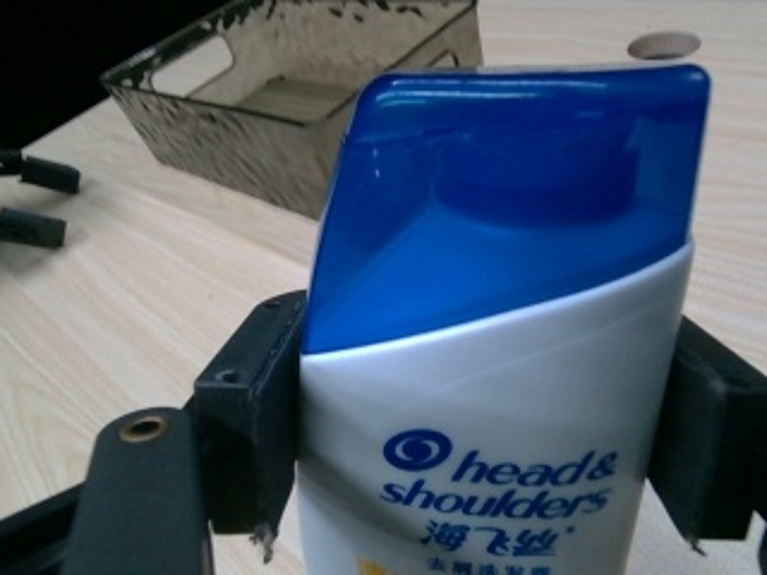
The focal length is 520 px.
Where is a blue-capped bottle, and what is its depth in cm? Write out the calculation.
Location: (497, 295)
Opposite edges: (310, 299), (674, 337)
Span in pixels = √((674 - 310)² + (337 - 299)²) = 366 px
True span ≈ 5.0 cm
Distance from the camera = focal length × true span / span in pixels = 520 × 5.0 / 366 = 7.1 cm
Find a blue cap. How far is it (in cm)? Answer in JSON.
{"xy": [514, 178], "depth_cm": 6.3}
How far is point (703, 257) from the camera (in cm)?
24.0
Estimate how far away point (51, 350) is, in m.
0.313
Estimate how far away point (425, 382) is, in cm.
6.8
